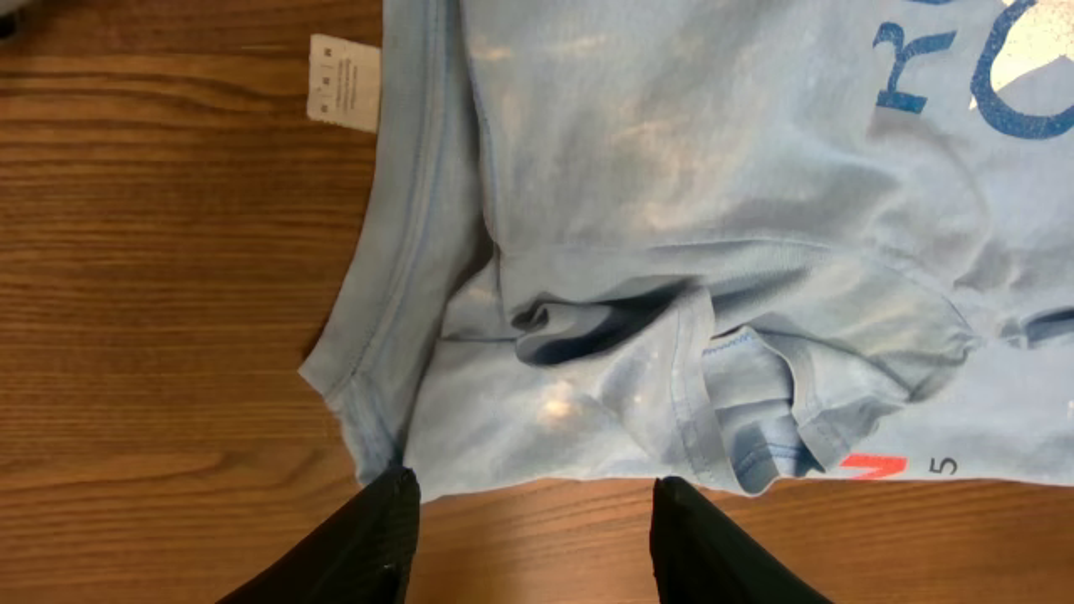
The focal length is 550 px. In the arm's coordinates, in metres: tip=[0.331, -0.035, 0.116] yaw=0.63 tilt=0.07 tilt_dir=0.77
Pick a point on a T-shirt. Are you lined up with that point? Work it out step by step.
T-shirt: at (710, 277)
Going straight down, the gripper lands at: (516, 261)
Offset right in the image ≈ 0.074 m
Offset up in the image ≈ -0.008 m
Image right, in the arm's axes = (cos(yaw), sin(yaw)) = (cos(0.63), sin(0.63)) = (0.808, 0.589)
Image up, in the arm's axes = (-sin(yaw), cos(yaw)) = (-0.589, 0.808)
Move = offset right * image right + offset up * image up = 0.074 * (0.808, 0.589) + (-0.008) * (-0.589, 0.808) = (0.065, 0.037) m
New position = tip + move = (0.331, -0.035) + (0.065, 0.037) = (0.396, 0.002) m
Length of the move = sqrt(0.065^2 + 0.037^2) = 0.075 m
Lined up (within 0.02 m)? 0.075 >= 0.02, so no
